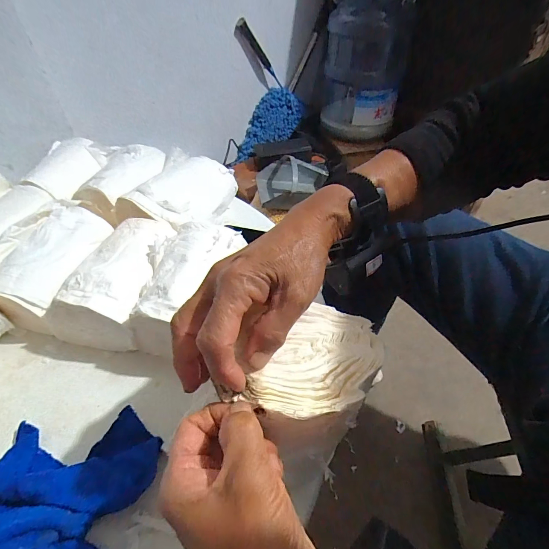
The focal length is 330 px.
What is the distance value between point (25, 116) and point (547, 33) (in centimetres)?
114.0

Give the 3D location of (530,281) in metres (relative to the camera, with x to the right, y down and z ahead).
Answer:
(0.303, 0.008, 0.395)

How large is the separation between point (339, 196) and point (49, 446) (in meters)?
0.384

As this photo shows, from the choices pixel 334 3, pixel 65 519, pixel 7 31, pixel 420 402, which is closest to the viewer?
pixel 65 519

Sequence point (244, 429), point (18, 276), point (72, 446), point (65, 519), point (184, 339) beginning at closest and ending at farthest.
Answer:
point (244, 429)
point (184, 339)
point (65, 519)
point (72, 446)
point (18, 276)

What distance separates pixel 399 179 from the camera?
27.4cm

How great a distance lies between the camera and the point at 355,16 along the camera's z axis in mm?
922

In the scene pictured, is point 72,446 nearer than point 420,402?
Yes

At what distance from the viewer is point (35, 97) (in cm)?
62.2

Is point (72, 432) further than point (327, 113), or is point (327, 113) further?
point (327, 113)

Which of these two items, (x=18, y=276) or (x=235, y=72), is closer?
(x=18, y=276)

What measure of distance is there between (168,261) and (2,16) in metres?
0.517

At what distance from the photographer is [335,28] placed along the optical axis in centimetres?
94.9

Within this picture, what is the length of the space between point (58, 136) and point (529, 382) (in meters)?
0.874

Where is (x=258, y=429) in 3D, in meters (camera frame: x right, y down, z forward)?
(-0.009, 0.089, 0.192)

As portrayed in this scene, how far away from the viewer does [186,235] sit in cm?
42.8

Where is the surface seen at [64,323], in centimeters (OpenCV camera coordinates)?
(-25.4, 5.9, 40.3)

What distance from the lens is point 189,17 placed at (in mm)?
876

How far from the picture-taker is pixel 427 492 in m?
0.634

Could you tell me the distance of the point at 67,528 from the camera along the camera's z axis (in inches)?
10.73

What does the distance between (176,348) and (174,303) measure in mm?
134

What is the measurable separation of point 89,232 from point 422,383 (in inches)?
29.30

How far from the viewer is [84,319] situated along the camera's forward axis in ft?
1.268
